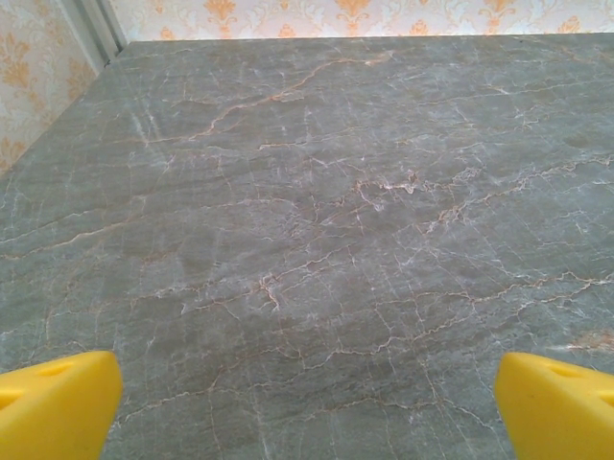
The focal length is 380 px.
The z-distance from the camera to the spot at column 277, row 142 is 27.9 cm.
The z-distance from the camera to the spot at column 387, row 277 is 19.7 cm.
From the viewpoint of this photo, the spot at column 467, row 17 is 37.3 cm away.
